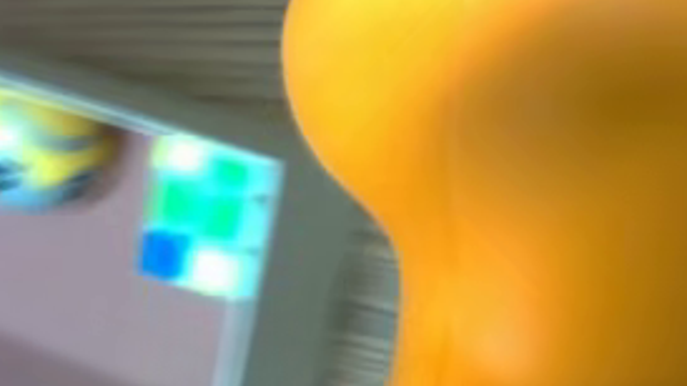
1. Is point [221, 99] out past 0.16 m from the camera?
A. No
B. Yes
B.
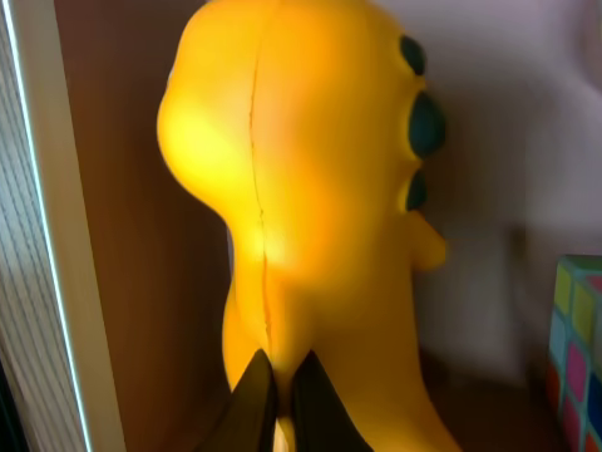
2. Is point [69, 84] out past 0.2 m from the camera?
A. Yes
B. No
B.
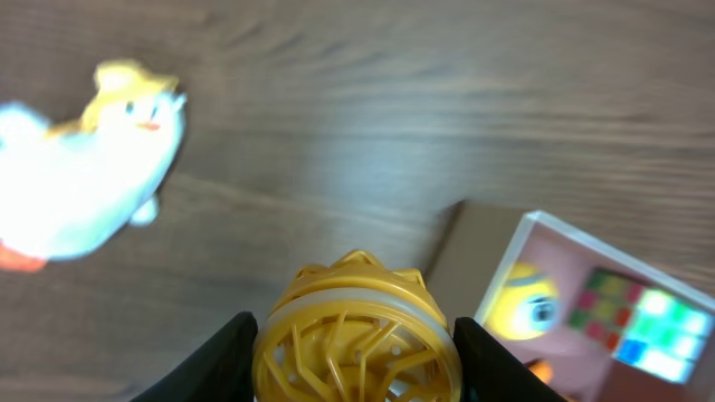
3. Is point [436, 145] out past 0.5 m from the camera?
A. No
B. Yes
A.
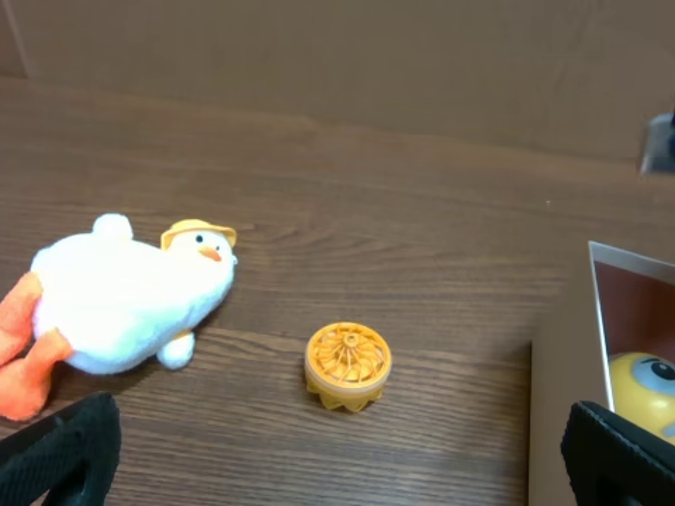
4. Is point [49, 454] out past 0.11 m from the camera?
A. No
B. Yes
A.
